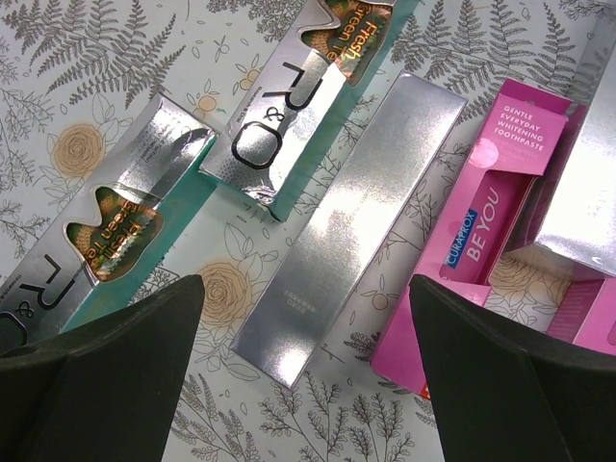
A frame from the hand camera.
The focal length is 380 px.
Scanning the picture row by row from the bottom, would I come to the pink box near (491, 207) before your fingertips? No.
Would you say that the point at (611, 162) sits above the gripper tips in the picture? Yes.
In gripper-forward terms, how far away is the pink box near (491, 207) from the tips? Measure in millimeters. About 57 mm.
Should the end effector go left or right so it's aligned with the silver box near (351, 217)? Right, that's it.
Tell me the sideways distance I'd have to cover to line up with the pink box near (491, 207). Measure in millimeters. From here, 97 mm right.
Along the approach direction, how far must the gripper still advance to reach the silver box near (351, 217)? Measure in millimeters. 45 mm forward.
